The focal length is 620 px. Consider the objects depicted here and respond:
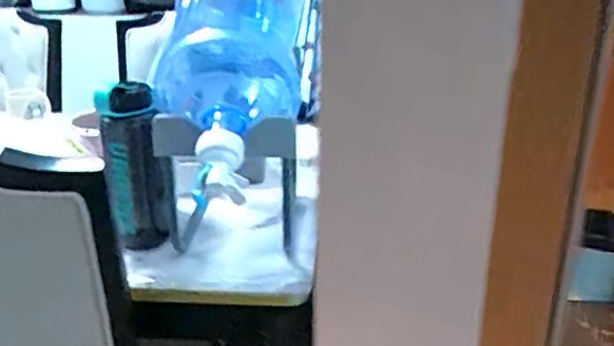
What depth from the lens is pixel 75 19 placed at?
7.069 ft

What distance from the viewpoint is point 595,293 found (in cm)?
230.5

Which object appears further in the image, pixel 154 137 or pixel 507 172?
pixel 154 137

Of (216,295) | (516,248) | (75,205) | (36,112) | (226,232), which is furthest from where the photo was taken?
(36,112)

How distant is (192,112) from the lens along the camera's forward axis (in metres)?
0.965

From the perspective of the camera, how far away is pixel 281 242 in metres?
0.953

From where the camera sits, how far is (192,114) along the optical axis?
3.167ft

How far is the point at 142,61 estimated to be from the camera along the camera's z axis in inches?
61.17

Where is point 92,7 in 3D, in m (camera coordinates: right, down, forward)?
(-0.739, -0.568, 2.135)

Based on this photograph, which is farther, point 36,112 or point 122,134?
point 36,112

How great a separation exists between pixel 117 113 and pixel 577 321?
1.756 metres

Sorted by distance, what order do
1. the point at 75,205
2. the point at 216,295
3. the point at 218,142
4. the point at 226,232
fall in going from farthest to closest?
the point at 226,232 > the point at 216,295 > the point at 218,142 > the point at 75,205

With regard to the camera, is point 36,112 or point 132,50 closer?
point 36,112

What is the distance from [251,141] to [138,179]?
17.2 cm

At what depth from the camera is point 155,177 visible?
34.71 inches

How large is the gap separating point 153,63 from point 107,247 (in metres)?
0.847

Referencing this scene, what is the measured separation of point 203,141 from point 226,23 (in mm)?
206

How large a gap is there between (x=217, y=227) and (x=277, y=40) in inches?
12.65

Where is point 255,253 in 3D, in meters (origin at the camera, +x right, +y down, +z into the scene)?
(-0.082, 0.130, 0.996)

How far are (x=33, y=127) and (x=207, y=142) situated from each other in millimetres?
1061

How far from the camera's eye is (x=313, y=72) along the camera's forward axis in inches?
60.11

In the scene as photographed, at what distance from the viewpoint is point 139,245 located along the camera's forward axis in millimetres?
943

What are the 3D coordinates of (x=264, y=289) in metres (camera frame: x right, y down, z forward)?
(-0.063, 0.171, 0.909)
